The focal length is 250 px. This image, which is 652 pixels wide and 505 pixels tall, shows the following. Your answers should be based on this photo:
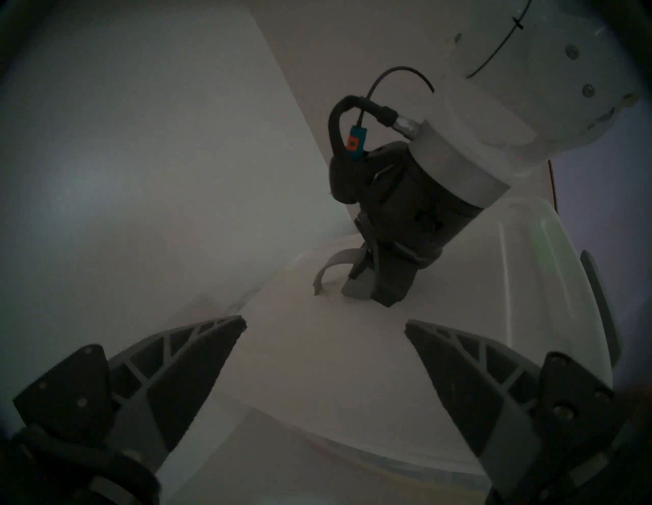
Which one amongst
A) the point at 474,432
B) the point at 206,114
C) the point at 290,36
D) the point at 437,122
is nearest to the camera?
the point at 474,432

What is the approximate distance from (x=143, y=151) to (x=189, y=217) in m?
0.139

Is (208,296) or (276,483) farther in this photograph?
(208,296)

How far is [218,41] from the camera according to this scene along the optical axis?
0.488 m

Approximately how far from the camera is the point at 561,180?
41.3 centimetres

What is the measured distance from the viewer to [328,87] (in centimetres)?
58.8

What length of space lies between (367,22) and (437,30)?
0.153 metres

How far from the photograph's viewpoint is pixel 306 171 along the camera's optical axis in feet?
2.160

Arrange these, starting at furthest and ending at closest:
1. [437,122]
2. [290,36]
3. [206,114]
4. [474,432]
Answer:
[290,36] → [206,114] → [437,122] → [474,432]

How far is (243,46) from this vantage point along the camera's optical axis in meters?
0.536

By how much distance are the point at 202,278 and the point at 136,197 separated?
0.179 m

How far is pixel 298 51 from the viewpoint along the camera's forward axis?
0.569 m

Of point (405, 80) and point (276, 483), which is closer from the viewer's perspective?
point (276, 483)

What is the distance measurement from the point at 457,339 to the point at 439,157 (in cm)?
10.6

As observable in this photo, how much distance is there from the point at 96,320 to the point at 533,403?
488mm

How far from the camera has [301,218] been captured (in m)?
0.634

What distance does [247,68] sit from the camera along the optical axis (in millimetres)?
544

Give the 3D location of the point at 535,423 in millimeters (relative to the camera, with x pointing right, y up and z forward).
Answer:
(48, -39, 44)

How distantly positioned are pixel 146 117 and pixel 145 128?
2.3 centimetres

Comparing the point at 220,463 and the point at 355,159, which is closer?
the point at 355,159

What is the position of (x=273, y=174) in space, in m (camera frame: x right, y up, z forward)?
(-0.120, 0.183, 0.582)

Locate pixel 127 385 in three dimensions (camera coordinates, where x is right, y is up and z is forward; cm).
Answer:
(-5.7, -3.9, 6.1)

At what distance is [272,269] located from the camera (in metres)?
0.563
